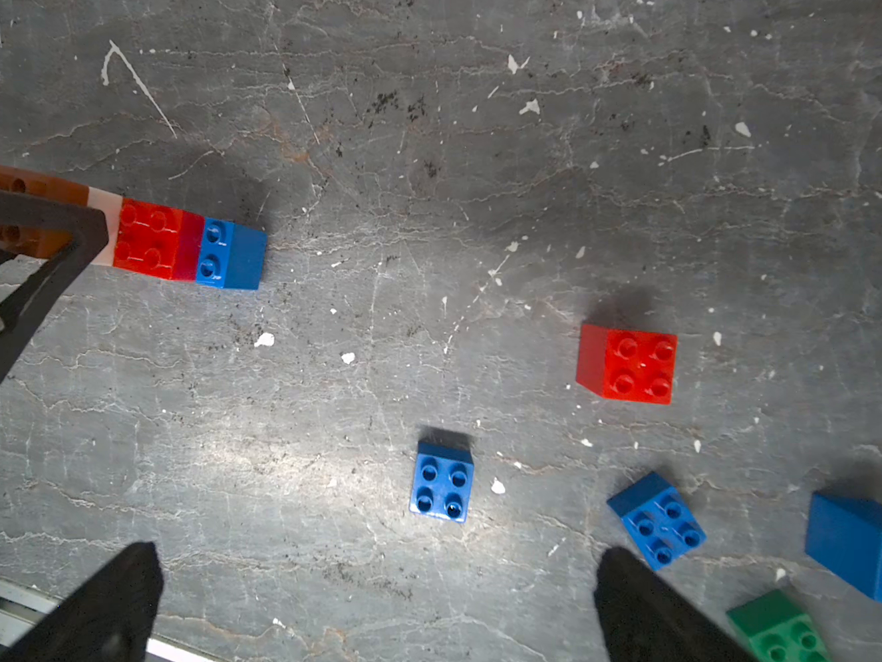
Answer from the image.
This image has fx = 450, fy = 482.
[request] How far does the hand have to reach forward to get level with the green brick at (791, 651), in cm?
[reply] Something like 7.3 cm.
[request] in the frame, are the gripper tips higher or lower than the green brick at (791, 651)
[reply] The gripper tips are higher in the frame.
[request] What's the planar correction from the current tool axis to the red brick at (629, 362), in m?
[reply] You'd move 0.116 m right and 0.028 m down.
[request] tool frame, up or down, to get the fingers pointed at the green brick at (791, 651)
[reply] It's down.
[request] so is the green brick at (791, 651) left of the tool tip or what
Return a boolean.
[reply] False
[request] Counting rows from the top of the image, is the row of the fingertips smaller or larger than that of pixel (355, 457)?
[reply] The row number is larger for the fingertips.
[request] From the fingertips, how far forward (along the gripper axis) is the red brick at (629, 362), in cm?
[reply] 11.9 cm in the pointing direction.
